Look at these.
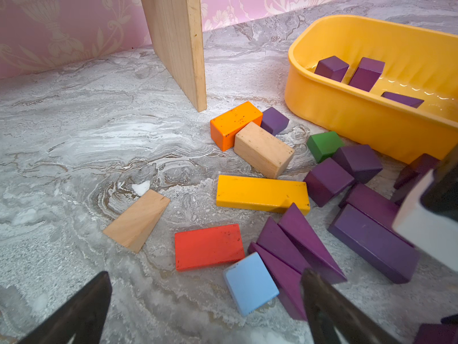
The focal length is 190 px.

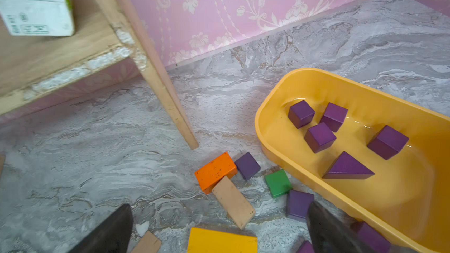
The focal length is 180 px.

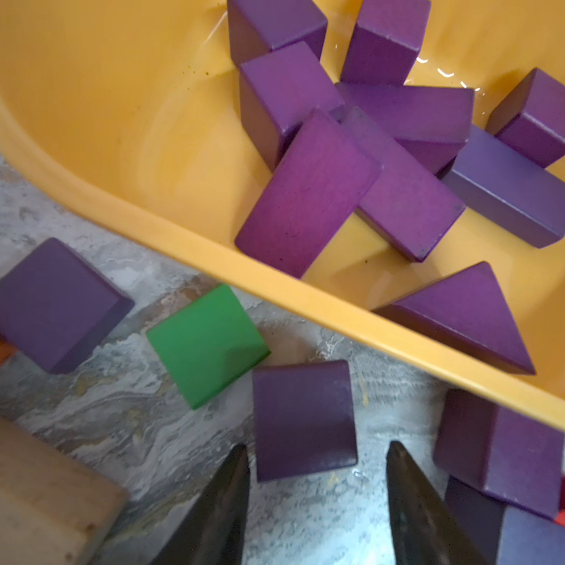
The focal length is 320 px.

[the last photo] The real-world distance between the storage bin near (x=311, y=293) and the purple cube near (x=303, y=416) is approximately 4.7 centimetres.
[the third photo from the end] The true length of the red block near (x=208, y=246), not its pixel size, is 6.0 centimetres.
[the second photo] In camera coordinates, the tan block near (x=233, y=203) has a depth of 24.0 centimetres.
